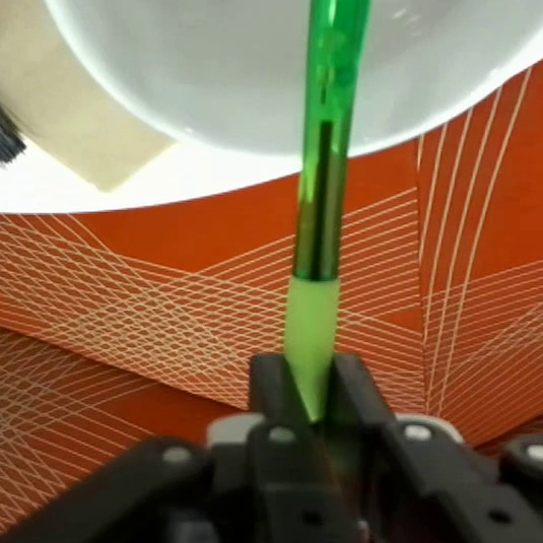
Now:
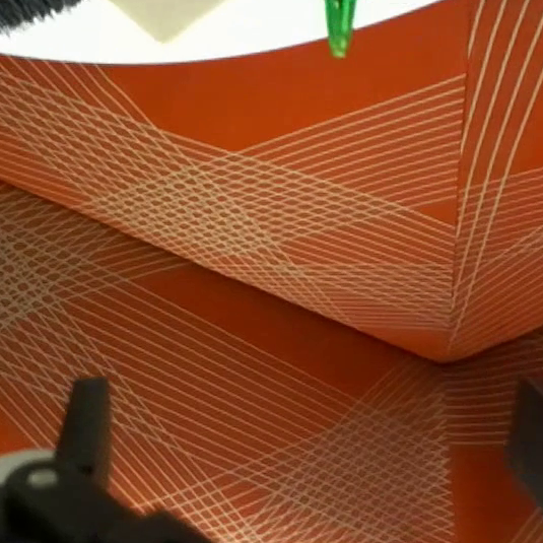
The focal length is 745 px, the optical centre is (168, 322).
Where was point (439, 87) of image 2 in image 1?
[391, 201]
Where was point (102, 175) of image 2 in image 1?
[60, 301]
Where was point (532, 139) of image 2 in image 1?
[488, 245]
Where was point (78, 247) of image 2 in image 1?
[40, 375]
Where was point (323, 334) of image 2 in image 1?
hidden
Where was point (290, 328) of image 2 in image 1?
hidden
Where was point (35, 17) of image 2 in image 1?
out of view
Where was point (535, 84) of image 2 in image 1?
[485, 194]
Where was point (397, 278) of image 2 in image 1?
hidden
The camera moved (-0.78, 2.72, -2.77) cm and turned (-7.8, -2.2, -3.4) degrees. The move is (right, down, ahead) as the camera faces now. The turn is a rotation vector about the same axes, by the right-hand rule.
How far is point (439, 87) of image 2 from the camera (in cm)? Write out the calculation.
Match in image 1: (391, 201)
Lens distortion: small
Corrected for the turn = (391, 201) rotated by (7.8, 2.2, 3.4) degrees = (440, 107)
Shift in y = 107 - 87 = 20 px
Pixels from centre = 107 - 322 = -215 px
Depth = (focal length * move down - pixels from centre * move ahead) / shift = (745 * 2.72 - (-215) * (-2.77)) / 20 = (2026.4 - 595.55) / 20 = 1430.85 / 20 = 71.5 cm
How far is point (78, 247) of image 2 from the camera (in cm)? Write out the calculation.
Match in image 1: (40, 375)
Lens distortion: small
Corrected for the turn = (40, 375) rotated by (7.8, 2.2, 3.4) degrees = (69, 267)
Shift in y = 267 - 247 = 20 px
Pixels from centre = 267 - 322 = -55 px
Depth = (focal length * move down - pixels from centre * move ahead) / shift = (745 * 2.72 - (-55) * (-2.77)) / 20 = (2026.4 - 152.35) / 20 = 1874.05 / 20 = 93.7 cm
